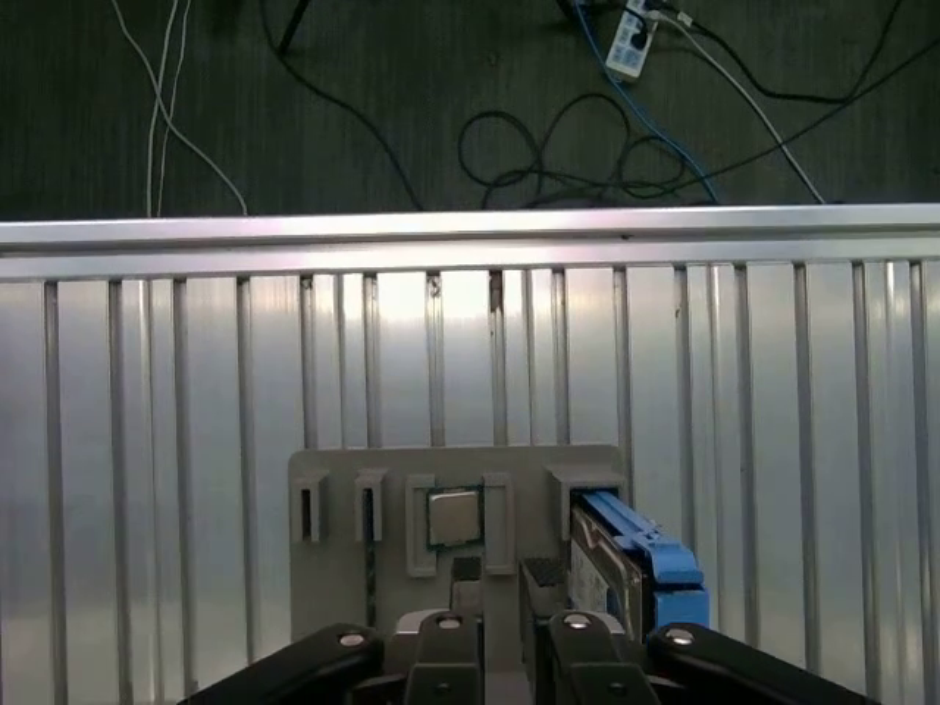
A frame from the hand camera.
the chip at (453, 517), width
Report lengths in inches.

around 1.3in

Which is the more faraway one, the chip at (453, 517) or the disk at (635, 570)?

the chip

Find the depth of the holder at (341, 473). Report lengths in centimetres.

around 36.0cm

